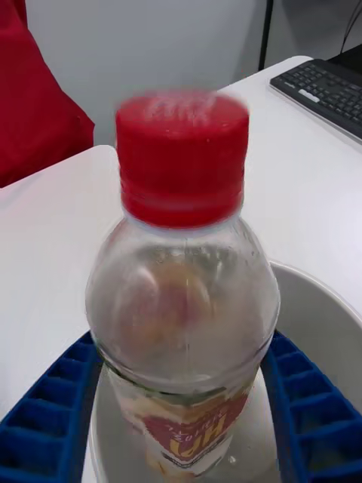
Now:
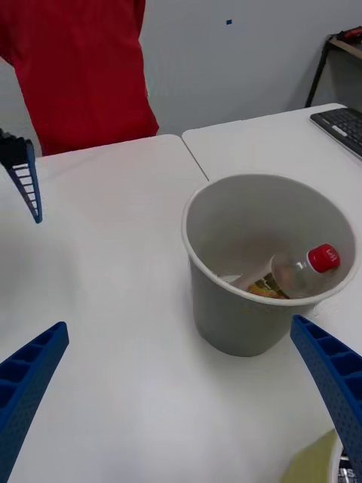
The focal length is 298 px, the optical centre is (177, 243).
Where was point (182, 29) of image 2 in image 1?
out of view
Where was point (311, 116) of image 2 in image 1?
[271, 81]
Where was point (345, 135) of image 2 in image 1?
[317, 100]
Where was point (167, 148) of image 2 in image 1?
[98, 167]
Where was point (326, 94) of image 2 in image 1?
[282, 34]
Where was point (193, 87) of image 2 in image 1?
[129, 59]
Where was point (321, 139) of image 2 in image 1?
[289, 112]
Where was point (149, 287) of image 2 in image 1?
hidden
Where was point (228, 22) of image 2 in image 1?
out of view
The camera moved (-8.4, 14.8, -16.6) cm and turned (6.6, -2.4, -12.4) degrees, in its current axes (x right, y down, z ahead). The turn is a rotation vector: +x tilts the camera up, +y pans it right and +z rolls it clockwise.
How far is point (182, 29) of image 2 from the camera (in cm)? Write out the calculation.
Match in image 1: out of view, so can't triangulate
Depth ≈ 147.0 cm
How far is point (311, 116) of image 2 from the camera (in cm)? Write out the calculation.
Match in image 1: (271, 81)
Lens distortion: small
Corrected for the turn = (271, 81) rotated by (-6.6, 2.4, 12.4) degrees = (308, 145)
Parallax in y = 145 - 116 = 29 px
Pixels from centre = 145 - 243 = -98 px
Depth = (focal length · move down - pixels from centre · move ahead) / parallax = (298 · 14.8 - (-98) · (-16.6)) / 29 = (4410.4 - 1626.8) / 29 = 2783.6 / 29 = 96.0 cm
